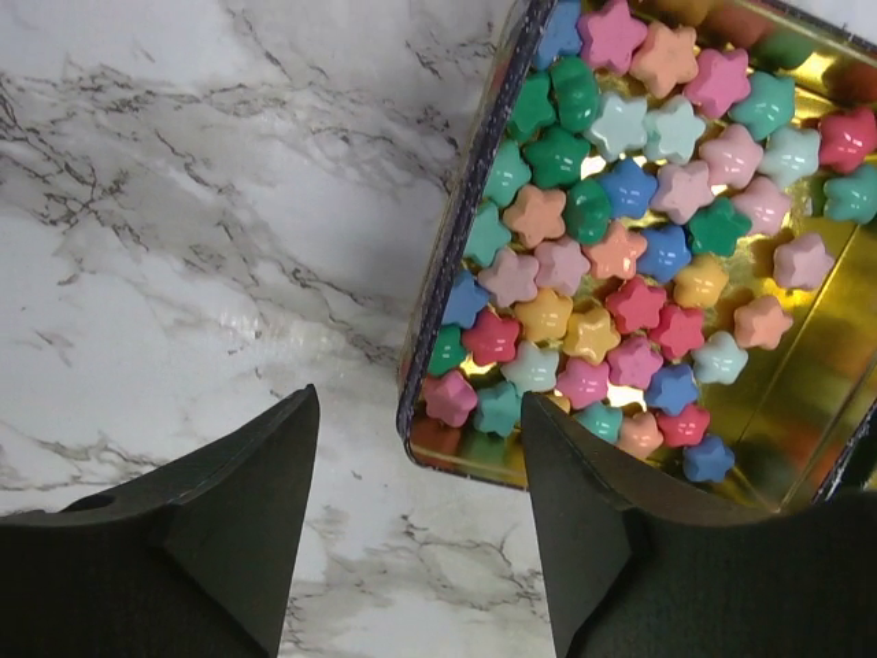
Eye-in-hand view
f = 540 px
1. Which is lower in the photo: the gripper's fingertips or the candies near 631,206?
In the photo, the gripper's fingertips appear lower than the candies near 631,206.
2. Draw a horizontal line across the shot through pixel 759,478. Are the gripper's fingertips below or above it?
In the shot, the gripper's fingertips are above pixel 759,478.
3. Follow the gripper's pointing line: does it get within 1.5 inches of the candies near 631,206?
Nope
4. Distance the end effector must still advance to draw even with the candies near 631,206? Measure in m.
0.086 meters ahead.
